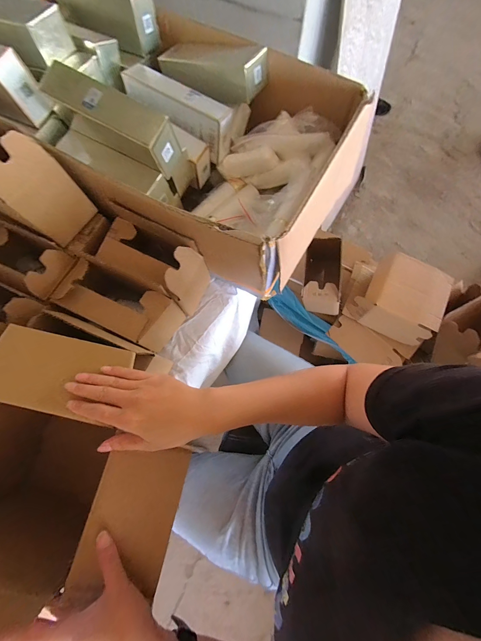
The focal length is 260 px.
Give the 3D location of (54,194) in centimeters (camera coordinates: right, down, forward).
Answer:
(-28.6, -19.2, 40.5)

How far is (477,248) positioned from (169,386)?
1643mm

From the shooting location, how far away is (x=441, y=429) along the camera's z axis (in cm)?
16.6

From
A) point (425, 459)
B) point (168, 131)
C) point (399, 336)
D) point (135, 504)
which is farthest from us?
point (399, 336)

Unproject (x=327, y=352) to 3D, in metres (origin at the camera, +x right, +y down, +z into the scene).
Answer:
(0.338, 0.128, 1.002)

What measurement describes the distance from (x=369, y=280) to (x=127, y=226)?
0.626 m

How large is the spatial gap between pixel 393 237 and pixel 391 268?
0.778 meters

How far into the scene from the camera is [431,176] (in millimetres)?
1367

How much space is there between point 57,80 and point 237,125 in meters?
0.309

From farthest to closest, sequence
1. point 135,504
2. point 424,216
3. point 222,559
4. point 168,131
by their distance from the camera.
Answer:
1. point 424,216
2. point 222,559
3. point 168,131
4. point 135,504

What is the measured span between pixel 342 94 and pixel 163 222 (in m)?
0.371

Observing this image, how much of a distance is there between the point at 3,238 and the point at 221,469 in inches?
24.44

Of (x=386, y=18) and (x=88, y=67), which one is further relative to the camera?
(x=386, y=18)

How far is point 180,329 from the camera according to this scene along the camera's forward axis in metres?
0.551

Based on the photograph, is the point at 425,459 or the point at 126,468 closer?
the point at 425,459

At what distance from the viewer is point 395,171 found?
4.549 ft

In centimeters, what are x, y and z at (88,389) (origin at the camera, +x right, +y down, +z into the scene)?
(-18.1, 8.3, 30.7)

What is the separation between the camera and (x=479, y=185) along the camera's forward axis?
134.9cm

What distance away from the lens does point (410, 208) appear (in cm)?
133.3

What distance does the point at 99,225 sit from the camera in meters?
0.493

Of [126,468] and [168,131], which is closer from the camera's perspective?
[126,468]

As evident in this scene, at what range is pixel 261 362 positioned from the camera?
61.0 centimetres

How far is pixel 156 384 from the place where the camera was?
312 mm
